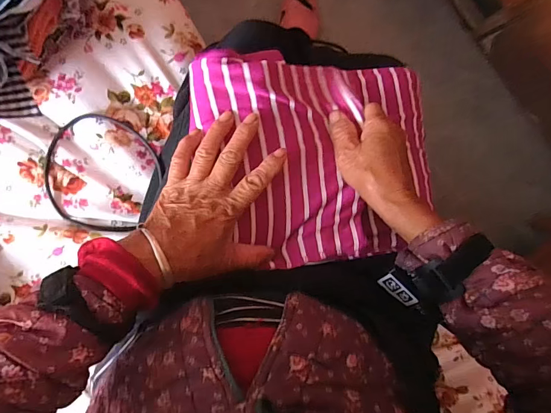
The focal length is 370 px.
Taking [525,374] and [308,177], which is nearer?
[525,374]

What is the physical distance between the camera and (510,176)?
0.99 metres

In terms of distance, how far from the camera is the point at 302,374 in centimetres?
28.0

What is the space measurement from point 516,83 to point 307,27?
0.54 meters

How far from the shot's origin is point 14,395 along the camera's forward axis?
0.773ft

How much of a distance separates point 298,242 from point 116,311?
0.589ft

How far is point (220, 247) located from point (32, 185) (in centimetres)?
26.5

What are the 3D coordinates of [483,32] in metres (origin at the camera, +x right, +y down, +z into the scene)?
(0.481, -0.402, 0.857)

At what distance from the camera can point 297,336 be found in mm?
298

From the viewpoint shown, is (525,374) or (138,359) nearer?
(525,374)

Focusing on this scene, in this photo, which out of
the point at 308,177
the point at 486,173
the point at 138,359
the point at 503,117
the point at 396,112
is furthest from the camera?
the point at 486,173

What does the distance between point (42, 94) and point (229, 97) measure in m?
0.23

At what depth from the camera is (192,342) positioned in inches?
11.67

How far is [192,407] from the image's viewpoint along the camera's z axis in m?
0.26

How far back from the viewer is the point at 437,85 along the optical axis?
1.00 m

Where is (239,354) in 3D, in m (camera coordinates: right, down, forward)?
(-0.028, 0.116, 0.290)

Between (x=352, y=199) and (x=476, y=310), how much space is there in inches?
5.99

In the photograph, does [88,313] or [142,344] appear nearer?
[88,313]

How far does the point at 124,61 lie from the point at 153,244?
0.25 meters

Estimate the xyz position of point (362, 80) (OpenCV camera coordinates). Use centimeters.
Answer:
(9.9, -14.5, 42.6)

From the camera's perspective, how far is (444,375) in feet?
1.62

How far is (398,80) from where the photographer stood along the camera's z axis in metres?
0.43

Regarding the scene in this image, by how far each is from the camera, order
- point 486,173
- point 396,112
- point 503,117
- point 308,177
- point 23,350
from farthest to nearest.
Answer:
point 486,173, point 503,117, point 396,112, point 308,177, point 23,350
